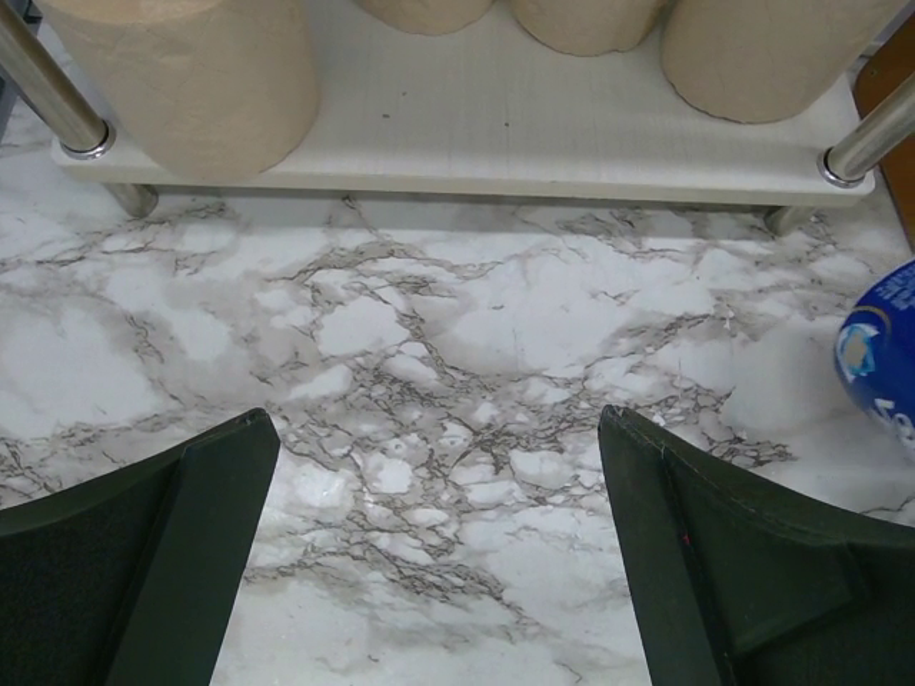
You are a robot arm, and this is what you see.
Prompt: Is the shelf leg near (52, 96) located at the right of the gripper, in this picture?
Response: No

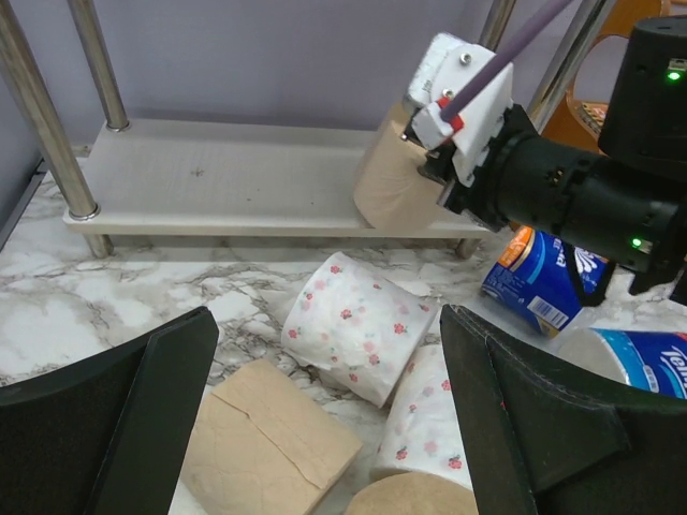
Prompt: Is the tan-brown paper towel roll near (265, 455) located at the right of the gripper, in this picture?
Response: No

